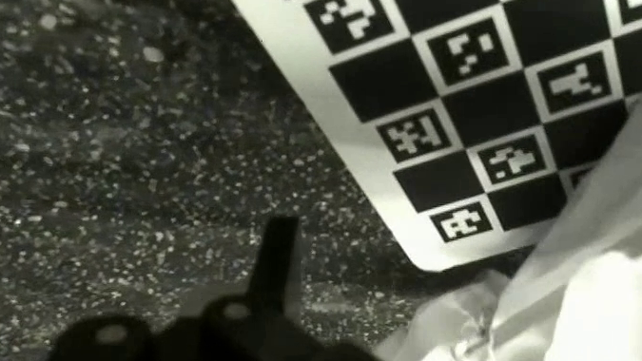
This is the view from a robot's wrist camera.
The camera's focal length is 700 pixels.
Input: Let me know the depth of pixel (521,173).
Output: ~18.3cm.
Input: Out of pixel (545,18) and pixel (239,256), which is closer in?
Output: Pixel (545,18).
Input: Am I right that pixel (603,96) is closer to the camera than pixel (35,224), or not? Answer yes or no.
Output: Yes.
